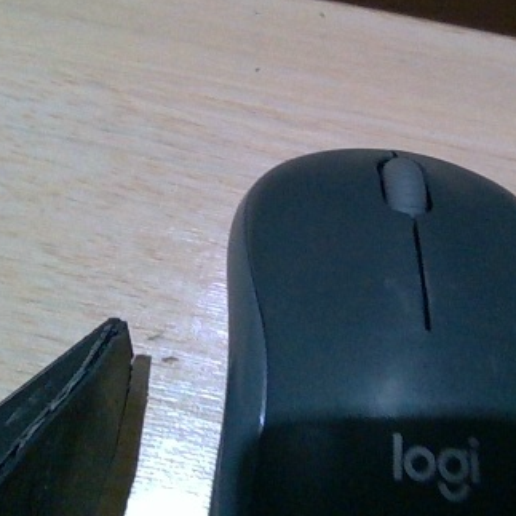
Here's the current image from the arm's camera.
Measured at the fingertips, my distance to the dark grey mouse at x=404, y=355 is 0.5 inches.
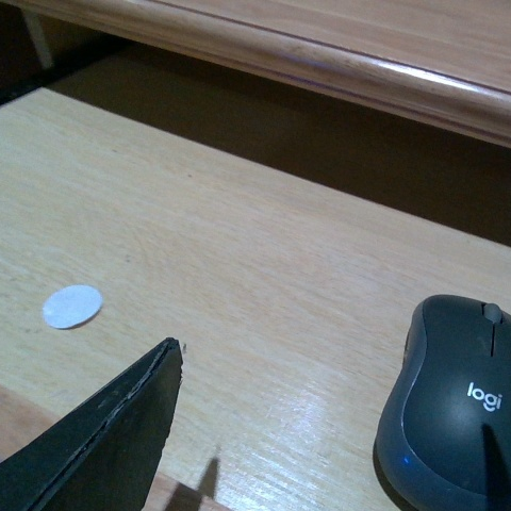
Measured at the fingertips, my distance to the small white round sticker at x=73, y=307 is 5.9 inches.
